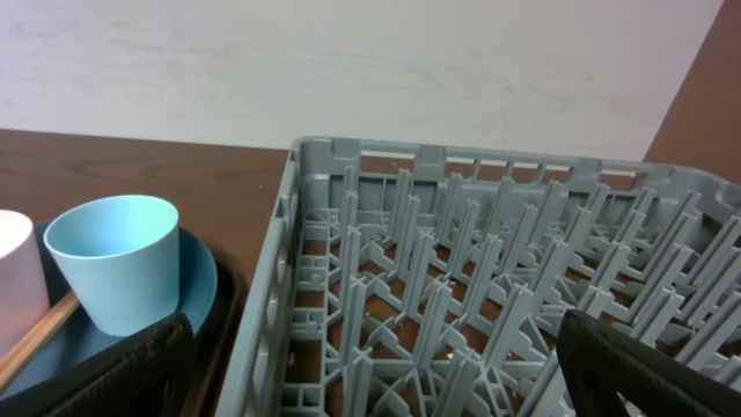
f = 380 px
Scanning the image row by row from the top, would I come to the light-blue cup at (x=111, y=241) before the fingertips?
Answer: yes
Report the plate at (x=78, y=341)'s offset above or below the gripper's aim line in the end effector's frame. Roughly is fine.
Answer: 12 cm down
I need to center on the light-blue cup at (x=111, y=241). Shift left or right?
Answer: left
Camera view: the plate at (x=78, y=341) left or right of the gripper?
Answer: left
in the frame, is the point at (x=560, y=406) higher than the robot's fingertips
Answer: no
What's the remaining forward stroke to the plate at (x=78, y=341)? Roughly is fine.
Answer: about 13 cm
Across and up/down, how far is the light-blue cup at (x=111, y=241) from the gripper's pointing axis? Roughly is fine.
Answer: 19 cm left and 7 cm down
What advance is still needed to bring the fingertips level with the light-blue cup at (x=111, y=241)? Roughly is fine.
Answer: about 17 cm
